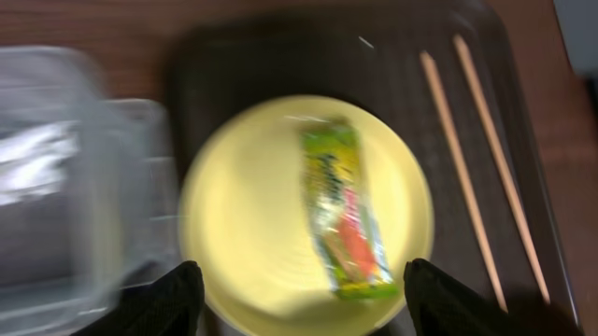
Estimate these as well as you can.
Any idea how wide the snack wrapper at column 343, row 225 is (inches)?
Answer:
2 in.
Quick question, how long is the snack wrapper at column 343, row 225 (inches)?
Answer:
5 in.
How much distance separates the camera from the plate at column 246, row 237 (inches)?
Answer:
9 in.
